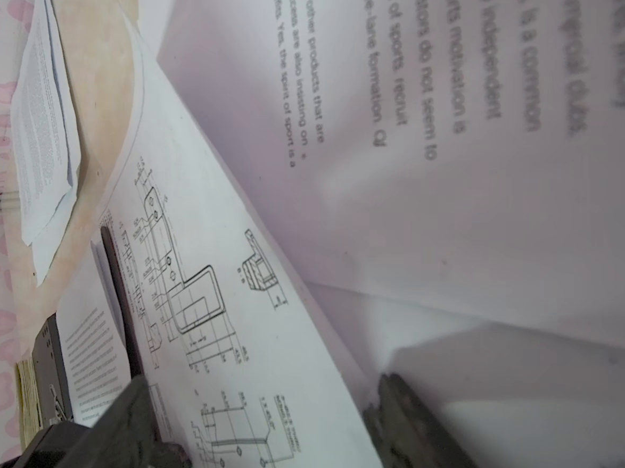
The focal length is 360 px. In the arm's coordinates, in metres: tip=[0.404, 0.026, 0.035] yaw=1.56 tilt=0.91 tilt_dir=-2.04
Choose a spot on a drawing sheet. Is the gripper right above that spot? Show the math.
Drawing sheet: pixel (251, 398)
Going straight down, the gripper lands at: (318, 361)
Offset right in the image ≈ -0.034 m
Offset up in the image ≈ -0.028 m
Image right, in the arm's axes = (cos(yaw), sin(yaw)) = (cos(1.56), sin(1.56)) = (0.011, 1.000)
Image up, in the arm's axes = (-sin(yaw), cos(yaw)) = (-1.000, 0.011)
Move = offset right × image right + offset up × image up = -0.034 × (0.011, 1.000) + (-0.028) × (-1.000, 0.011) = (0.028, -0.034) m
Goal = tip + move = (0.404, 0.026) + (0.028, -0.034) = (0.432, -0.008) m
Distance to move = √(0.028² + (-0.034)²) = 0.044 m
Lined up (within 0.02 m)? 0.044 ≥ 0.02, so no
